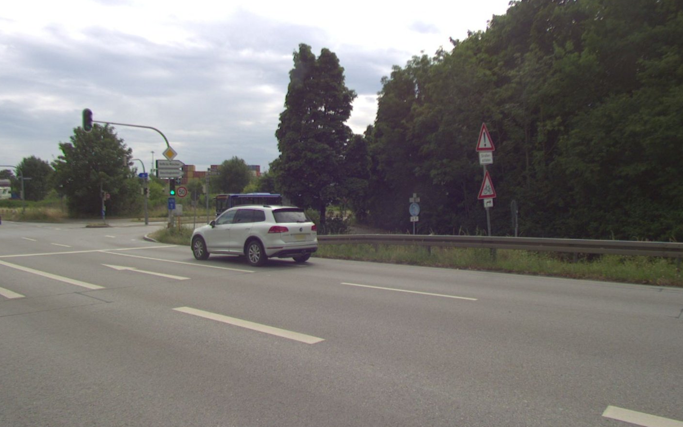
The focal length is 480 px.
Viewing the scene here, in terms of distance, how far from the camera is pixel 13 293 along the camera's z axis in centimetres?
911

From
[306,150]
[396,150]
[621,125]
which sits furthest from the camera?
[396,150]

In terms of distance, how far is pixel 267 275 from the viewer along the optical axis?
11668 millimetres

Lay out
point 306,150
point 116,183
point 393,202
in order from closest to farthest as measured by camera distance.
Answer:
point 306,150
point 393,202
point 116,183

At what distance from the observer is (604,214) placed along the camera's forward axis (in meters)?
20.5

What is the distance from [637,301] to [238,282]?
291 inches

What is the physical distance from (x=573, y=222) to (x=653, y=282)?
11879mm

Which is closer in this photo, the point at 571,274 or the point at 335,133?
the point at 571,274

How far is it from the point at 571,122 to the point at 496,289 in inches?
650

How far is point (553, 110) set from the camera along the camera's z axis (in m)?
23.2

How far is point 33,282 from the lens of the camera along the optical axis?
417 inches

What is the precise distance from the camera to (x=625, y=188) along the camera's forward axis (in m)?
21.0

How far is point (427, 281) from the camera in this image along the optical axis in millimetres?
10357

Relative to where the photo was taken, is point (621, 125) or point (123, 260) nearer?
point (123, 260)

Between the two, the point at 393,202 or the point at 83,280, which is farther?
the point at 393,202

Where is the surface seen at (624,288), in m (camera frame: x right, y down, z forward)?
(5.36, 1.37, 9.30)

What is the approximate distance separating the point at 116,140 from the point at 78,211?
30.4 ft

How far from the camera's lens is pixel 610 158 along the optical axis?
782 inches

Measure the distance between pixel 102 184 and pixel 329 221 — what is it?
46.0 m

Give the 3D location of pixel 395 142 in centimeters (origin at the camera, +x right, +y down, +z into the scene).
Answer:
(322, -419, 2907)

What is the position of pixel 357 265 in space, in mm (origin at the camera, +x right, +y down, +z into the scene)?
(429, 1425, 13524)

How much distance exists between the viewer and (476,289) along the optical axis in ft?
30.5

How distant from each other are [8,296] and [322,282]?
232 inches
